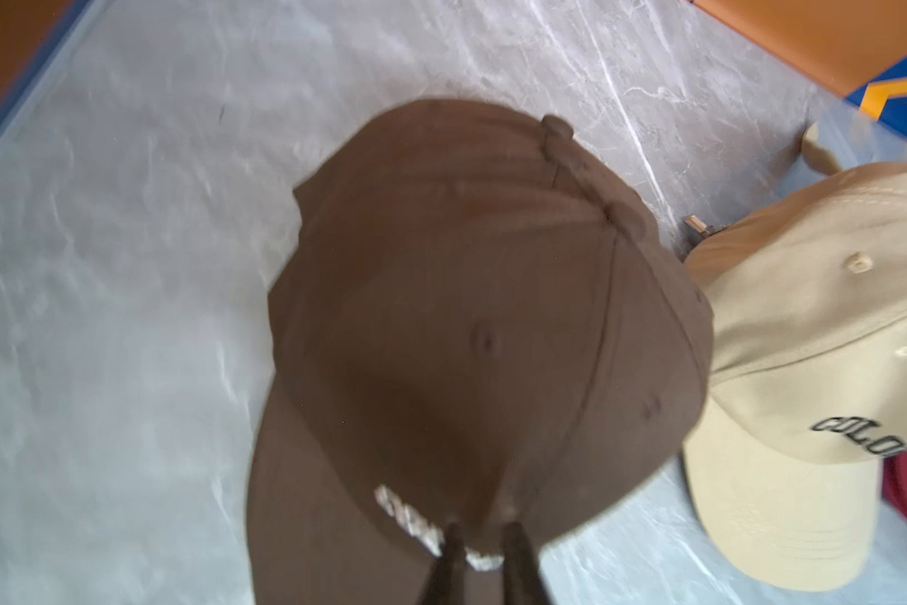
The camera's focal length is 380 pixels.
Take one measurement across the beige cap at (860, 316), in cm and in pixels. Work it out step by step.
Physical size: about 25.4 cm
Opposite edges: (858, 573), (862, 166)
Size in pixels = sqrt((862 - 858)^2 + (573 - 166)^2) = 407 px
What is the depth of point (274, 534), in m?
0.19
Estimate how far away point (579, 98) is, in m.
0.29
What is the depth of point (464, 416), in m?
0.11
